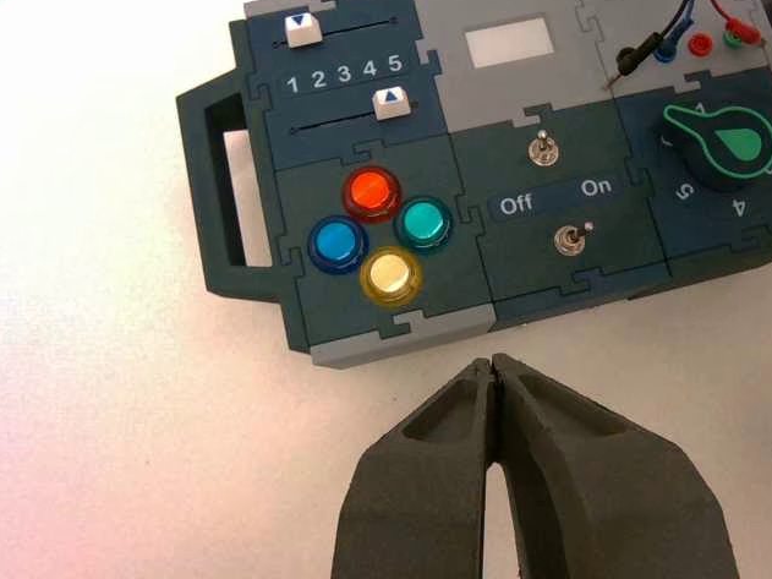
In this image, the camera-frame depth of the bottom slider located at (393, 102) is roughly twenty-eight centimetres.
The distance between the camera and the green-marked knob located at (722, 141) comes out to twenty-eight centimetres.
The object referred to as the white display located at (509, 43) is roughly five centimetres long.
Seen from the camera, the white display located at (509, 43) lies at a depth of thirty-one centimetres.
